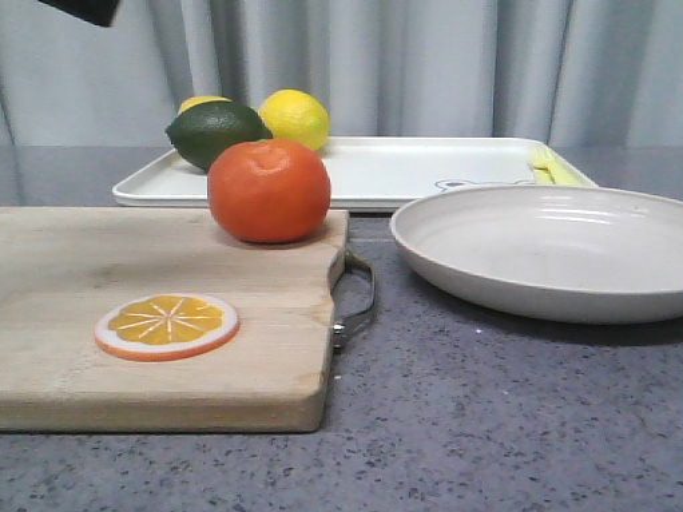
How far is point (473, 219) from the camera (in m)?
0.448
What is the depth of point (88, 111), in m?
0.741
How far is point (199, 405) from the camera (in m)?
0.231
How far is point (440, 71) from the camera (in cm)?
73.7
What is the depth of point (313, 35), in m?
0.811
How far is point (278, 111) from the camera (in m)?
0.651
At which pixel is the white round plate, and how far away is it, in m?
(668, 254), 0.396 m
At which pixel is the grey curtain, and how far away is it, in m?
(570, 72), 0.734 m
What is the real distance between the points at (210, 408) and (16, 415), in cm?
6.8
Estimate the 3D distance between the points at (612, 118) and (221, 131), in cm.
48.4
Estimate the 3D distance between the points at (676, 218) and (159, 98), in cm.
57.1
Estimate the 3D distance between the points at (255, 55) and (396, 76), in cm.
17.4
